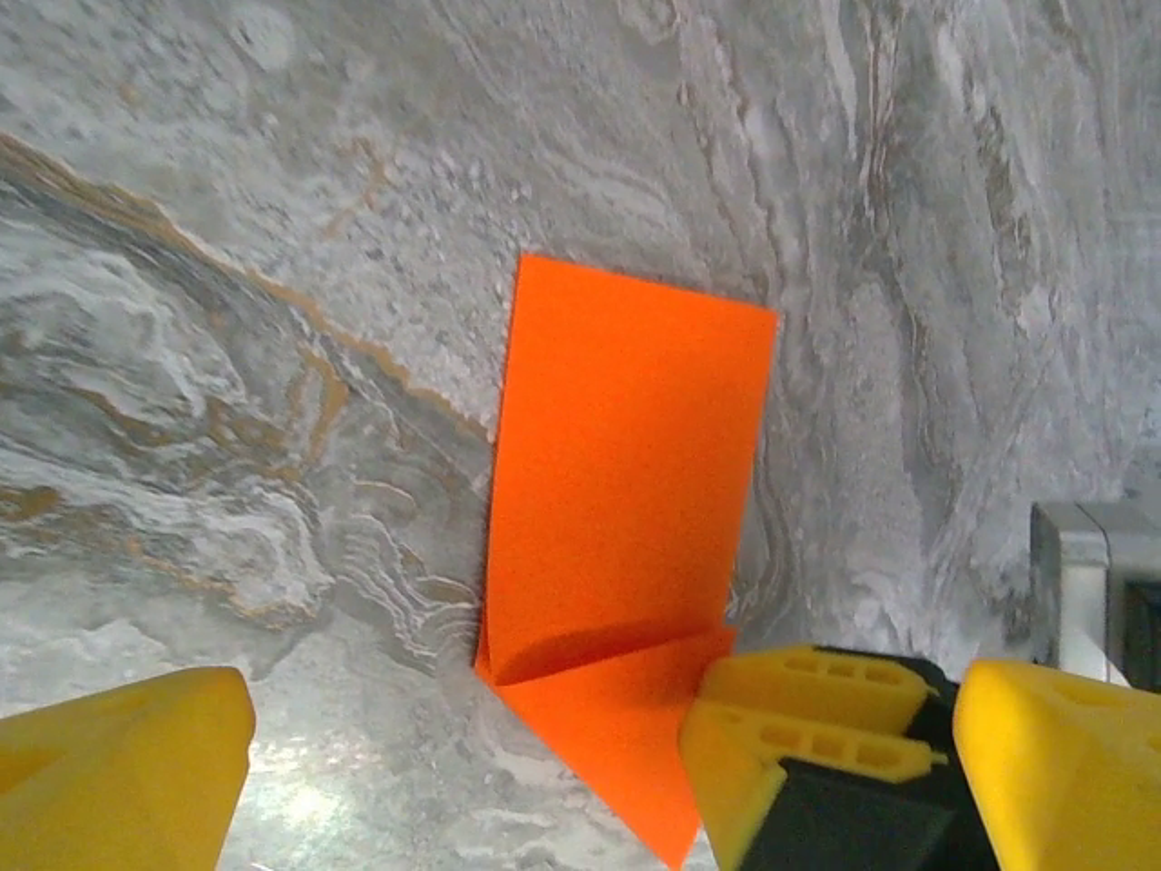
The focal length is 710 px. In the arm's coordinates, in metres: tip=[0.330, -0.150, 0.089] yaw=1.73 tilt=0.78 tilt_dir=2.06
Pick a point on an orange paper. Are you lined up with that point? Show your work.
Orange paper: at (635, 381)
Spot straight below the gripper: (352, 550)
Gap right in the picture: about 0.079 m
Gap up in the picture: about 0.028 m
Picture right, in the arm's axes = (cos(yaw), sin(yaw)) = (cos(1.73), sin(1.73)) = (-0.159, 0.987)
Picture up, in the arm's axes = (-sin(yaw), cos(yaw)) = (-0.987, -0.159)
Move = gap right * picture right + gap up * picture up = 0.079 * (-0.159, 0.987) + 0.028 * (-0.987, -0.159) = (-0.040, 0.074) m
New position = tip + move = (0.330, -0.150) + (-0.040, 0.074) = (0.290, -0.076) m
Distance to move = sqrt((-0.040)^2 + 0.074^2) = 0.084 m
Lined up (within 0.02 m)? 0.084 >= 0.02, so no
